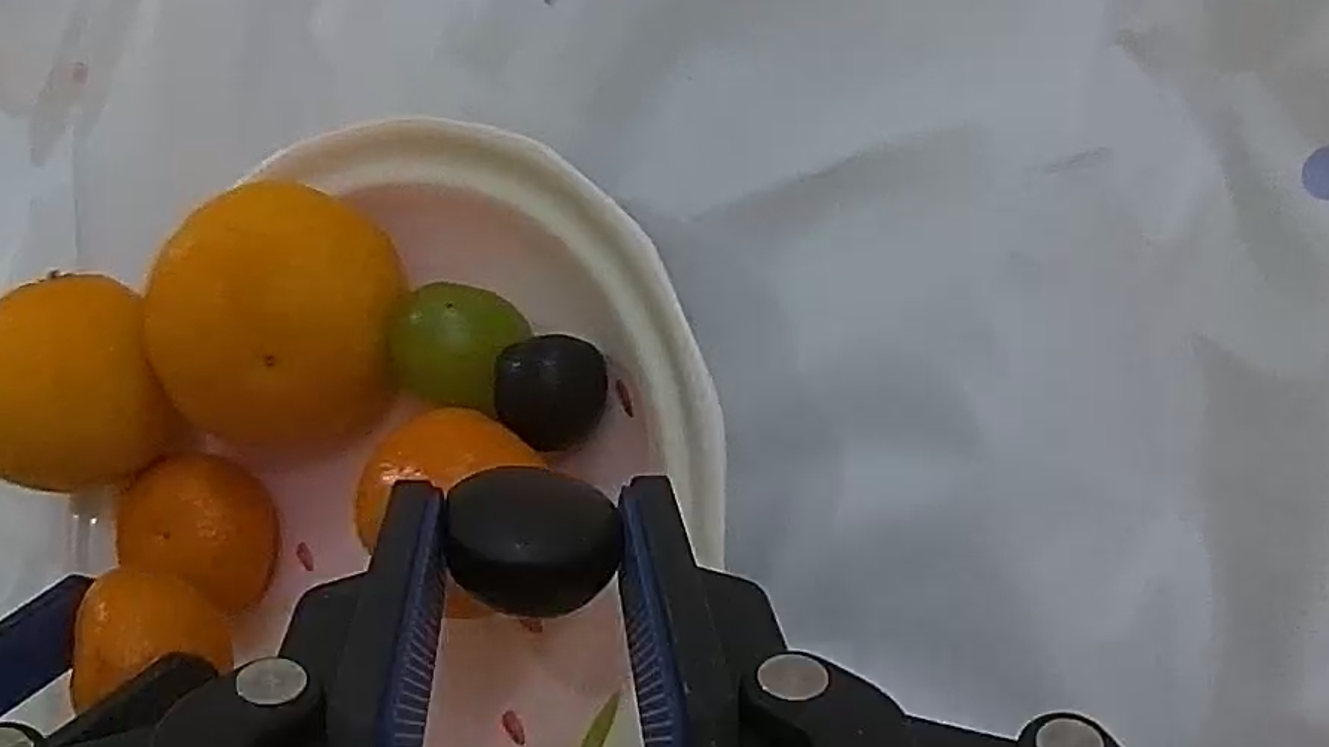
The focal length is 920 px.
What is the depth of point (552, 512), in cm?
11.7
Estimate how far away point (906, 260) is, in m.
0.159
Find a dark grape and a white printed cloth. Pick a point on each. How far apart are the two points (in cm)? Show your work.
Dark grape: pixel (535, 540), depth ≈ 11.4 cm
White printed cloth: pixel (1165, 328), depth ≈ 13.2 cm
Difference in the image plane ≈ 11.3 cm
Depth difference = 13.2 − 11.4 = 1.8 cm
Total distance = √(difference in the image plane² + depth difference²) = √(11.3² + 1.8²) = 11.4 cm
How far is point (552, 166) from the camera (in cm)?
19.2
